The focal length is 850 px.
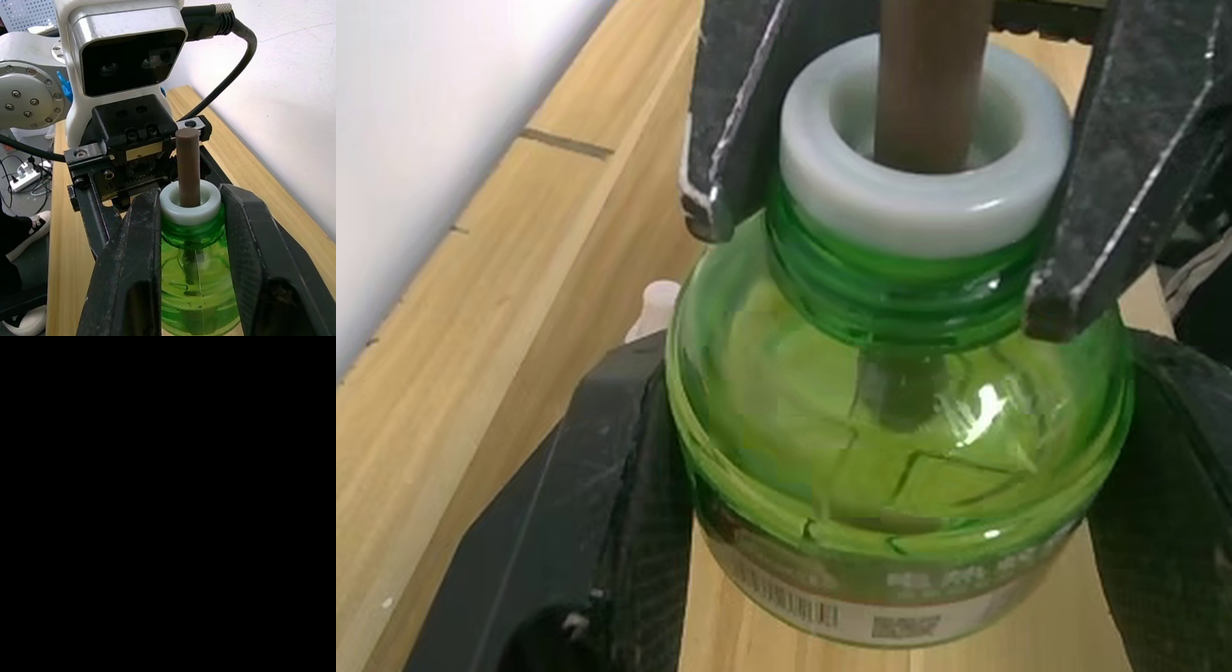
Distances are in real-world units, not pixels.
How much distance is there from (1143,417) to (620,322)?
248 millimetres

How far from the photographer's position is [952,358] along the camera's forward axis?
65 mm

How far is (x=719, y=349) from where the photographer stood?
7.1cm

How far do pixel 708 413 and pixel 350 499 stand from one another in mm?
212

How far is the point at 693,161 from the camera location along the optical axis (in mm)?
70

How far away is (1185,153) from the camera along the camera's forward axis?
0.061 metres

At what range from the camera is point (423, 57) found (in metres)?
0.309

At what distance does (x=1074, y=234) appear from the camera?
0.060m

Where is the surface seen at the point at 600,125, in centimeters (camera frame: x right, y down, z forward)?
(-8.6, -9.9, 39.4)

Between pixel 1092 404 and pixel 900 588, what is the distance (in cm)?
2.3

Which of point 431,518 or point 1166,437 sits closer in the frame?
point 1166,437

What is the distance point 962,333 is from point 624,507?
29 mm

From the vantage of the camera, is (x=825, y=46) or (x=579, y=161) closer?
(x=825, y=46)

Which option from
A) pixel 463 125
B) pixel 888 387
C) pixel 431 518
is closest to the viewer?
pixel 888 387

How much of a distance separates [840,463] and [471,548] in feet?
0.093

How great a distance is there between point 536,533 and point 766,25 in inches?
1.68

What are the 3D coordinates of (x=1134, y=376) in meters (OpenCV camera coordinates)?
(0.031, 0.004, 0.075)

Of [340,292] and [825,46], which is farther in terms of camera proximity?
[340,292]

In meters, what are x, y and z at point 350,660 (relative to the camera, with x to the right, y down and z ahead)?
(-0.106, 0.078, 0.214)

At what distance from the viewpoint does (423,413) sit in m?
0.269

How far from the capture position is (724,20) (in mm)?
68

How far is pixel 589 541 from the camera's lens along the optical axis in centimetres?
6.3

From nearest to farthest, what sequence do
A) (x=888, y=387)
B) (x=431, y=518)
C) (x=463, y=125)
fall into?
1. (x=888, y=387)
2. (x=431, y=518)
3. (x=463, y=125)
